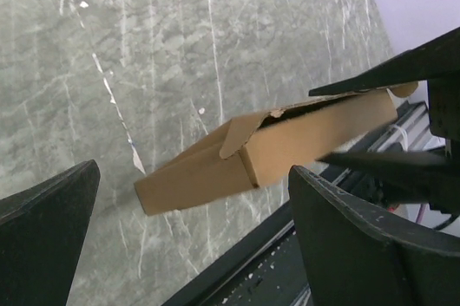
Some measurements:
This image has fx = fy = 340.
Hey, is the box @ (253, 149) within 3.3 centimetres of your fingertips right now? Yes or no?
No.
